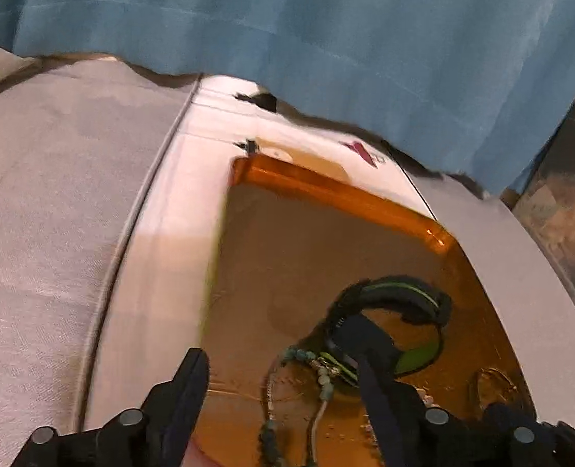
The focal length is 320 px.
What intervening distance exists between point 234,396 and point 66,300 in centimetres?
10.1

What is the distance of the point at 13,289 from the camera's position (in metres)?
0.124

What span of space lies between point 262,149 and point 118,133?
0.151m

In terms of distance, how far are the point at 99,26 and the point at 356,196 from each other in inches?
17.37

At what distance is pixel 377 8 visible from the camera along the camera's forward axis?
1.034 ft

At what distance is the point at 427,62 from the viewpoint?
0.368 meters

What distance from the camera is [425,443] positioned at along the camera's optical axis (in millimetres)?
64

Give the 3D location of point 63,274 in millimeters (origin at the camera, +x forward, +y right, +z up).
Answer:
(145, -125, -19)

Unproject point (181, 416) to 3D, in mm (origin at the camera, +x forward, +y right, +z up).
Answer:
(75, -30, -50)

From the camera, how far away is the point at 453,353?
0.208 meters

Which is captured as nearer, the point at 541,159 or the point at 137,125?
the point at 137,125

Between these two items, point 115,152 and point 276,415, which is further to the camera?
point 115,152

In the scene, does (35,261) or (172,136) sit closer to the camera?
(35,261)

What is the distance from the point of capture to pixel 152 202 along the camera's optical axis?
0.215 meters

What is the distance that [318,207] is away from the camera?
0.289 meters

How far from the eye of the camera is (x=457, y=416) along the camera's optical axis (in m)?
0.164

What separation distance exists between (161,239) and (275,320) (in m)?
0.088
